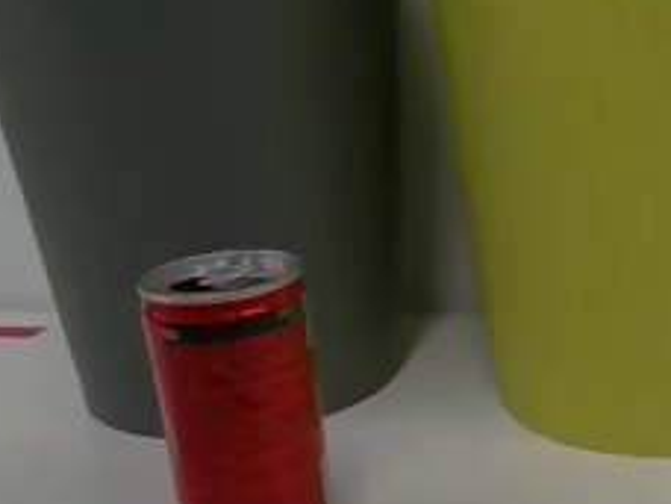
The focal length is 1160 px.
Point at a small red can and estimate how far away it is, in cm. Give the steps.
Location: (233, 364)
Opposite edges: (165, 432), (319, 410)
Apparent span = sqrt((319 - 165)^2 + (432 - 410)^2) = 156 px
True span: about 5.0 cm
Depth = focal length * true span / apparent span = 1160 * 5.0 / 156 = 37.2 cm
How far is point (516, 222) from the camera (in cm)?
44.9
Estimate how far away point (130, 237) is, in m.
0.472
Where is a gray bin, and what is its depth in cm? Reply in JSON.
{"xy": [136, 75], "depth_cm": 43.8}
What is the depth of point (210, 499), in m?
0.370
